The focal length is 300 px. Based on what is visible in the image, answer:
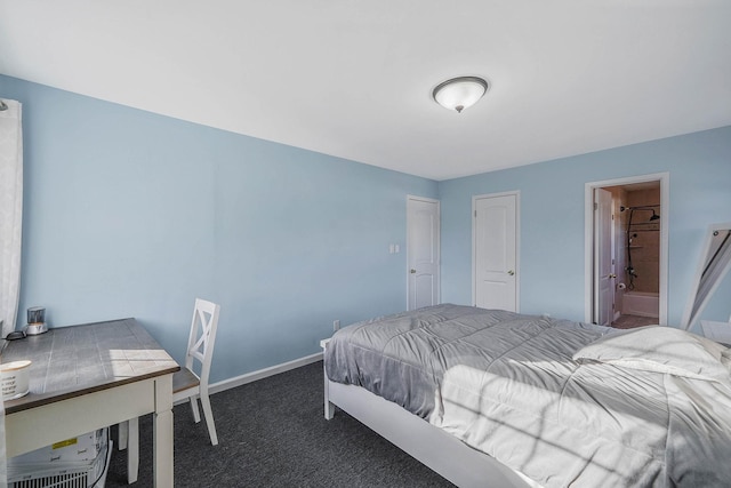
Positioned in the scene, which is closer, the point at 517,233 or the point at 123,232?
the point at 123,232

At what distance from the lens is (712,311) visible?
108 inches

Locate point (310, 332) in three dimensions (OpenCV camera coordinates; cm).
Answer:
(-62, 98, 337)

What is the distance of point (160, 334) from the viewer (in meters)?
2.43

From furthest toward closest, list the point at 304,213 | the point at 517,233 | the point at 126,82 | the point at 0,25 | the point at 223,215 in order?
the point at 517,233 > the point at 304,213 > the point at 223,215 > the point at 126,82 > the point at 0,25

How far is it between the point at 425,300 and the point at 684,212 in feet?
9.98

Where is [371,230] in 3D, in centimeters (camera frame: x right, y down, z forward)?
(8, -18, 399)

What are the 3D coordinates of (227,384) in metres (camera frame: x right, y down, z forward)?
(-1.25, 1.28, 2.75)

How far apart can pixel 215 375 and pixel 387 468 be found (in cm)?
174

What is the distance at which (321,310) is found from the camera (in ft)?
11.4

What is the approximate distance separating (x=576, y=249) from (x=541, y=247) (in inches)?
14.6

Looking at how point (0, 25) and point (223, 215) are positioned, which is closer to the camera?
point (0, 25)

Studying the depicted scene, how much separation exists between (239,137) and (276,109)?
2.35 feet

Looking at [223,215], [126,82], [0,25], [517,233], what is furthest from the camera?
[517,233]

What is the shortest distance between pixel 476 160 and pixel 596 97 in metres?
1.65

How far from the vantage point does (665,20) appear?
1.43m

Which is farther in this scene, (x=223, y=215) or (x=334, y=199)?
(x=334, y=199)

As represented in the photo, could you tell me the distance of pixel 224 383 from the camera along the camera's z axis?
2.73 m

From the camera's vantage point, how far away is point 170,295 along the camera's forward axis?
2.48 metres

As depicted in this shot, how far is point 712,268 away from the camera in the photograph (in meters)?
2.18

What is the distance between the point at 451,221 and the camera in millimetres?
4797

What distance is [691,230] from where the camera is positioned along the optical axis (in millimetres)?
2852

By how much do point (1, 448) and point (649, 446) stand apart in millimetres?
2067
